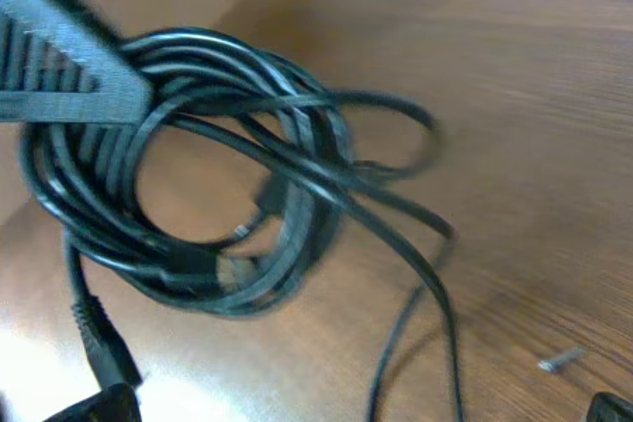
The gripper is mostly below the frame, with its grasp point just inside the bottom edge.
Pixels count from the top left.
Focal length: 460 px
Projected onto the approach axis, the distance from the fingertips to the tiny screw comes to 5.1 in.
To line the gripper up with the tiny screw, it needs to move 3.9 in right.
